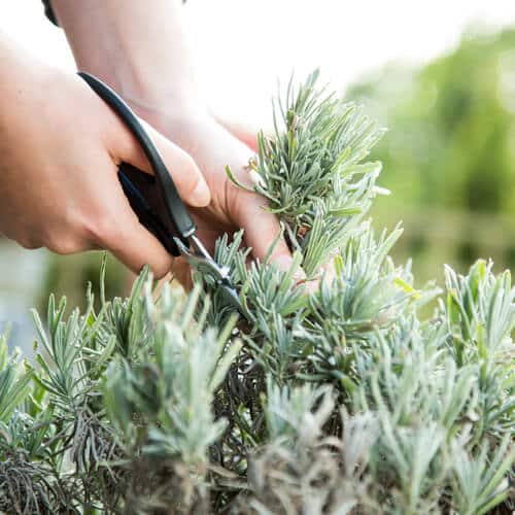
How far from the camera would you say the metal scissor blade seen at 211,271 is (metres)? approx. 0.534 metres
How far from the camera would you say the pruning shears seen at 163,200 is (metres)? approx. 0.602 metres
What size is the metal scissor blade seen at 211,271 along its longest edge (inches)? approx. 2.3 inches
